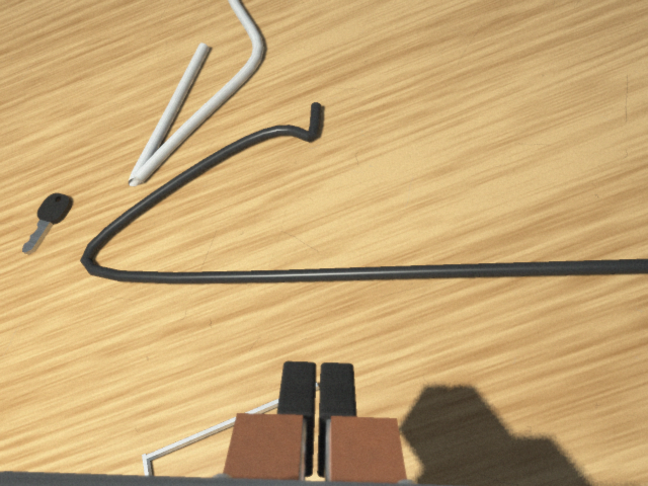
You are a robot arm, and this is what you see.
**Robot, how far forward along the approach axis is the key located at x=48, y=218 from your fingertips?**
6.4 inches

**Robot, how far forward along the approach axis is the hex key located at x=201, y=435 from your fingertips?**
2.0 inches

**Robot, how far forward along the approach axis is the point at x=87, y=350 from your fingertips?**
3.8 inches

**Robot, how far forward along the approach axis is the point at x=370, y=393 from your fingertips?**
2.0 inches

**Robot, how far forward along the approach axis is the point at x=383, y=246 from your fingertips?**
4.0 inches

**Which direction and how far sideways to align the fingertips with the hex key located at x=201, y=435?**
1.9 inches to the left

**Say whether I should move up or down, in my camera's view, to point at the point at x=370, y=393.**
down

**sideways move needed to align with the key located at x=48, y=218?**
5.9 inches to the left

